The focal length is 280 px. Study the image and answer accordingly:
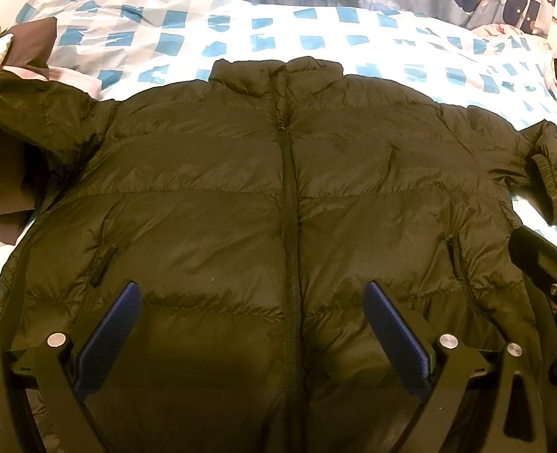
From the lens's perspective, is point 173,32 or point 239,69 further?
point 173,32

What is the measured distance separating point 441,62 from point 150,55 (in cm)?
65.3

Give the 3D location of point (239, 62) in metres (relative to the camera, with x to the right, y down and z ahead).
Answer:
(-0.062, -0.282, 0.413)

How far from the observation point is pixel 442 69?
0.477 m

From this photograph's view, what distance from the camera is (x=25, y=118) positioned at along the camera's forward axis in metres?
0.160

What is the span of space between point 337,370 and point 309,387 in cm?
1.9

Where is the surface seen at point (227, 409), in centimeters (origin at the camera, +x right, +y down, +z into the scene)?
(-2.6, 10.5, 13.0)

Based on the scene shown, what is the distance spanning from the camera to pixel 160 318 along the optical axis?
157 millimetres

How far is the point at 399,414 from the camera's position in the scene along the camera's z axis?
123 millimetres

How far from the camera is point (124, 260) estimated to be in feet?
0.577

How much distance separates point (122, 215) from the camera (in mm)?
197

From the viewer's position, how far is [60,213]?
20.1 cm

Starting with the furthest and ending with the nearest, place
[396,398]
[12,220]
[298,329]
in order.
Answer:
[12,220] → [298,329] → [396,398]

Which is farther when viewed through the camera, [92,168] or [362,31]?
[362,31]

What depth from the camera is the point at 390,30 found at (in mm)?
525

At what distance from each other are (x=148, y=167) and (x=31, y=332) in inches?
7.45

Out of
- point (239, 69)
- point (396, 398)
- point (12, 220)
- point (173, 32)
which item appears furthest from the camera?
point (173, 32)

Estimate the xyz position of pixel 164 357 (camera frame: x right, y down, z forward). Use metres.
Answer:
(-0.066, 0.081, 0.143)

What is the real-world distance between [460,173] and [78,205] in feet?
1.276

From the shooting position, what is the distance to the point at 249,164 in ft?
0.838

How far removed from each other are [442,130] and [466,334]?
27.8 cm

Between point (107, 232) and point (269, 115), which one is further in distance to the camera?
point (269, 115)

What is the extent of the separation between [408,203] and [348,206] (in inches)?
2.17
